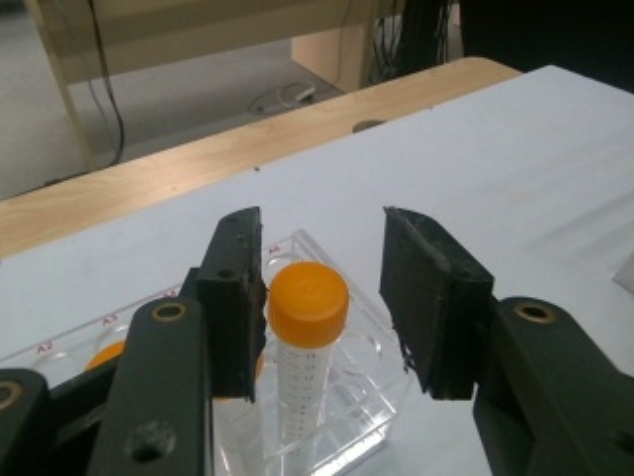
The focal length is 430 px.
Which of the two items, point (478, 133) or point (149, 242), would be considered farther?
point (478, 133)

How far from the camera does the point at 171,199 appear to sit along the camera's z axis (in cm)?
32.2

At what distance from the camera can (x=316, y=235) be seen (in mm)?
302

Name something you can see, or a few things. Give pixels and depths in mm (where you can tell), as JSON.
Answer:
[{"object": "clear plastic rack", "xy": [355, 417]}, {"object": "orange-capped tube", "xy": [308, 348], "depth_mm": 94}]

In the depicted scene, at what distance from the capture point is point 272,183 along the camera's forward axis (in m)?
0.342

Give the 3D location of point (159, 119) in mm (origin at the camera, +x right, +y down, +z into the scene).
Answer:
(-663, -496, 1758)

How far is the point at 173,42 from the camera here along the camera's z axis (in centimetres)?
133.5

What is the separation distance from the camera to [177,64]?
2177 mm

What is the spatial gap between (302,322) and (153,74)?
90.89 inches

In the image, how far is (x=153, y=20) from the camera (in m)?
1.264

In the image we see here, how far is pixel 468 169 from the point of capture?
36.6cm

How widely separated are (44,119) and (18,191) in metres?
0.520

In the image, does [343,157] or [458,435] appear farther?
[343,157]

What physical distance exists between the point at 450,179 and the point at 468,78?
0.250 m

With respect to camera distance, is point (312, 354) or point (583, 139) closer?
point (312, 354)

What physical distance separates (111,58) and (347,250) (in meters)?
1.280

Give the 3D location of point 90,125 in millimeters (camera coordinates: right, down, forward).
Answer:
(-897, -443, 1623)

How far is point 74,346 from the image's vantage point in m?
0.221
